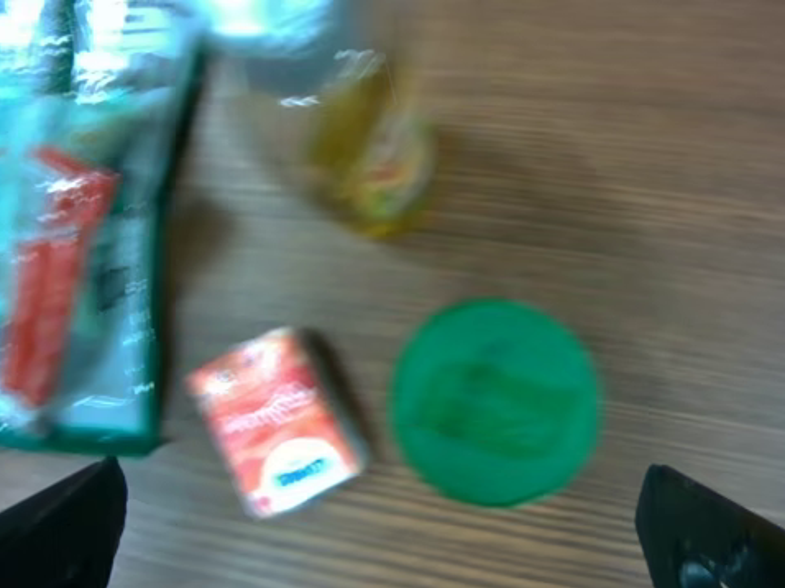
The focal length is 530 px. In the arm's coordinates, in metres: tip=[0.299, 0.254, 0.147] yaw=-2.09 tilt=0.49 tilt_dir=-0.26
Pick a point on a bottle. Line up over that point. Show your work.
Bottle: at (311, 40)
Where the gripper would land: (412, 417)
Gap right in the picture ≈ -0.059 m
Gap up in the picture ≈ 0.169 m
Picture right, in the arm's axes = (cos(yaw), sin(yaw)) = (cos(-2.09), sin(-2.09)) = (-0.496, -0.868)
Picture up, in the arm's axes = (-sin(yaw), cos(yaw)) = (0.868, -0.496)
Move = gap right * picture right + gap up * picture up = -0.059 * (-0.496, -0.868) + 0.169 * (0.868, -0.496) = (0.176, -0.033) m
New position = tip + move = (0.299, 0.254) + (0.176, -0.033) = (0.475, 0.221) m
Distance to move = sqrt(0.176^2 + (-0.033)^2) = 0.179 m
Lined up to begin with (within 0.02 m)? 0.179 >= 0.02, so no
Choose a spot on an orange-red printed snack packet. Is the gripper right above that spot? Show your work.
Orange-red printed snack packet: at (278, 426)
Where the gripper would land: (412, 417)
Gap right in the picture ≈ -0.064 m
Gap up in the picture ≈ -0.017 m
Picture right, in the arm's axes = (cos(yaw), sin(yaw)) = (cos(-2.09), sin(-2.09)) = (-0.496, -0.868)
Picture up, in the arm's axes = (-sin(yaw), cos(yaw)) = (0.868, -0.496)
Move = gap right * picture right + gap up * picture up = -0.064 * (-0.496, -0.868) + (-0.017) * (0.868, -0.496) = (0.017, 0.064) m
New position = tip + move = (0.299, 0.254) + (0.017, 0.064) = (0.316, 0.318) m
Distance to move = sqrt(0.017^2 + 0.064^2) = 0.066 m
Lined up (within 0.02 m)? 0.066 >= 0.02, so no
